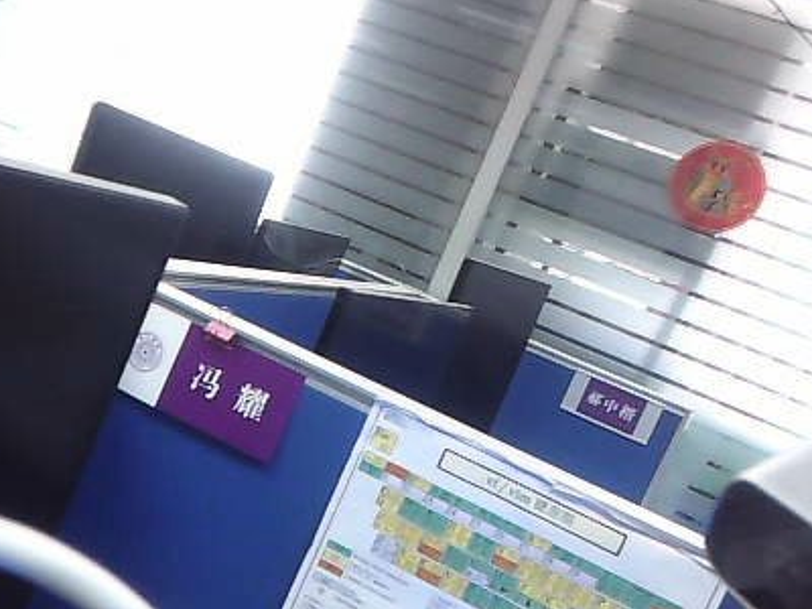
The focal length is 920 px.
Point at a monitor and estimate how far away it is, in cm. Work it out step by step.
Pixel: (126, 149)
Edges: (77, 152), (255, 227)
Span in the image = √((255 - 77)² + (227 - 152)²) = 193 px
Actual span ≈ 28.2 cm
Depth = focal length × actual span / span in the image = 920 × 28.2 / 193 = 134.4 cm
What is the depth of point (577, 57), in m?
1.903
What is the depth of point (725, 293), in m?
1.797
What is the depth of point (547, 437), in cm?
185.3
